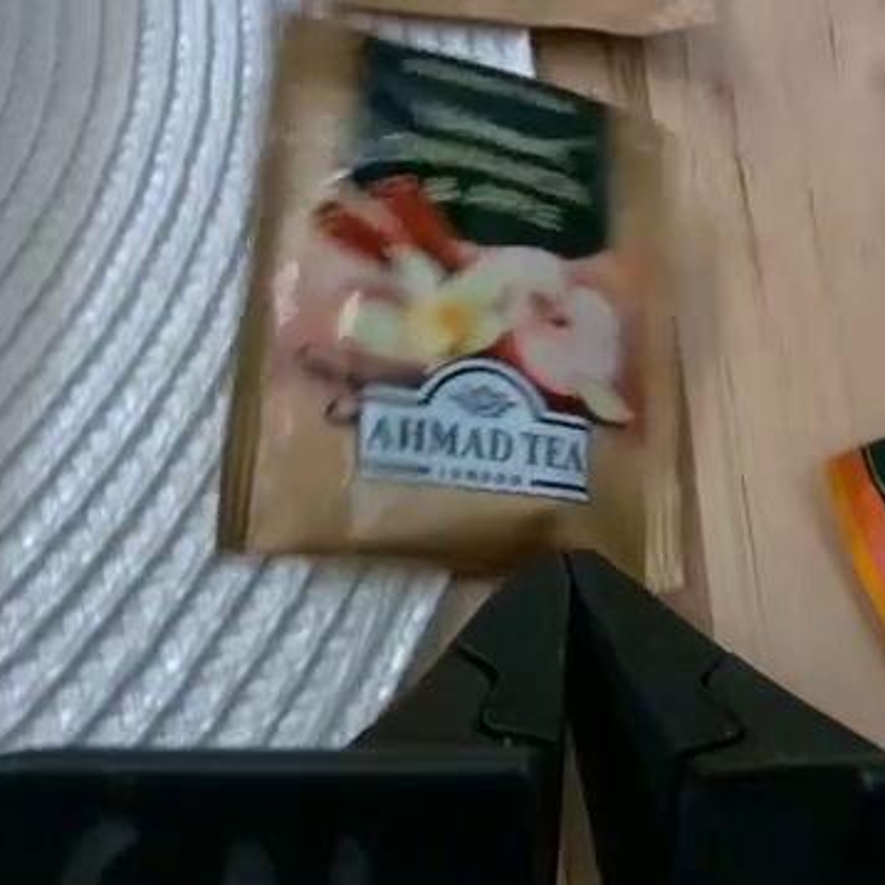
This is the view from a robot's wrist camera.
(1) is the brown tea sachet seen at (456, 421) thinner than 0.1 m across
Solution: yes
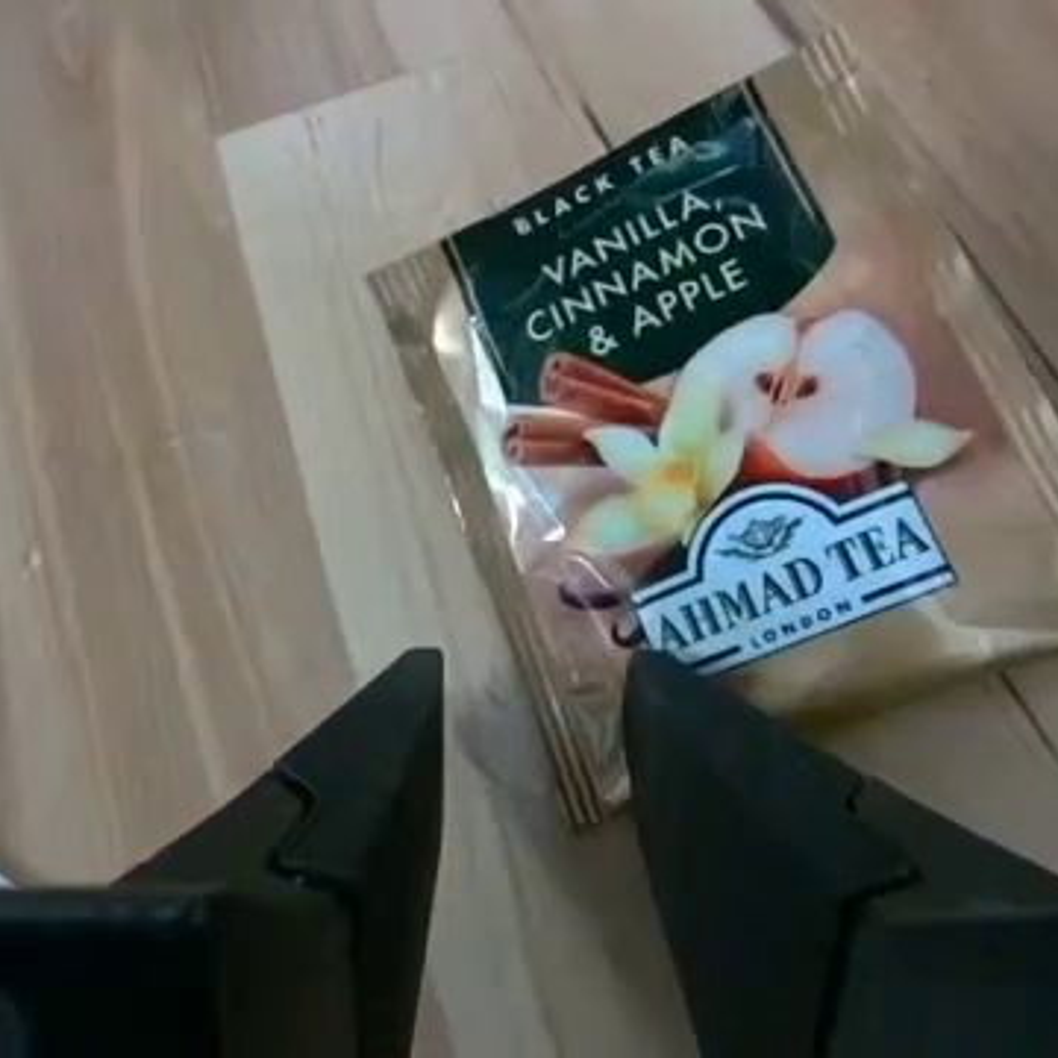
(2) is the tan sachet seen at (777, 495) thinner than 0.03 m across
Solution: no
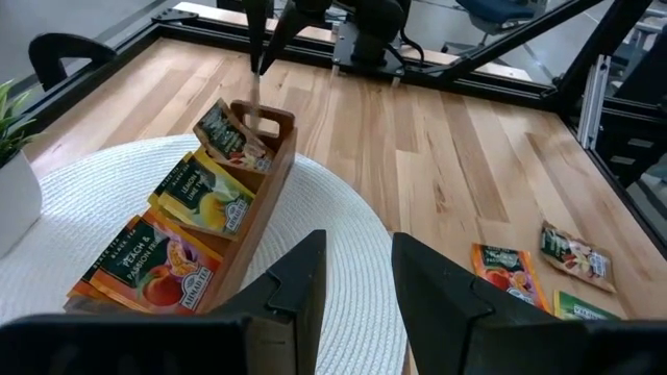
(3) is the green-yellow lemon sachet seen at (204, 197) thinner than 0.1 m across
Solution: yes
